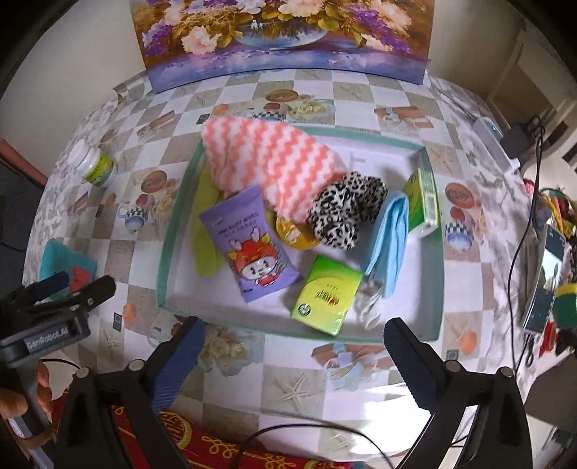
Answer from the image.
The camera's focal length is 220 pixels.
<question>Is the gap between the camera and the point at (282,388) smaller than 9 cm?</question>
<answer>nope</answer>
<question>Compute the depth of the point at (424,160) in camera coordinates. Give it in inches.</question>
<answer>8.9 in</answer>
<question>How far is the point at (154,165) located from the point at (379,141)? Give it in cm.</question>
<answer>33.7 cm</answer>
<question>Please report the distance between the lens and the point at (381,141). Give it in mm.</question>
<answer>238 mm</answer>
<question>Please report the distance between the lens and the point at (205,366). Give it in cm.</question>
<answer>21.2 cm</answer>
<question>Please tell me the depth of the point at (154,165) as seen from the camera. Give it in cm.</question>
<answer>28.7 cm</answer>
